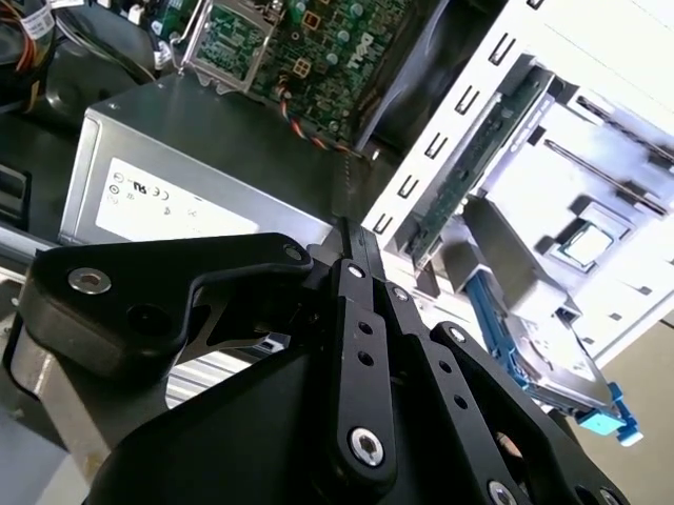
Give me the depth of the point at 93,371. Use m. 0.07 m
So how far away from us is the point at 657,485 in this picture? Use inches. 80 in
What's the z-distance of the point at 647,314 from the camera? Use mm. 449 mm
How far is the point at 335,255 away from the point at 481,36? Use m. 0.11 m
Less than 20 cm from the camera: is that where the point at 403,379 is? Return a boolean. true
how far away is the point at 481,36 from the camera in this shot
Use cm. 17 cm
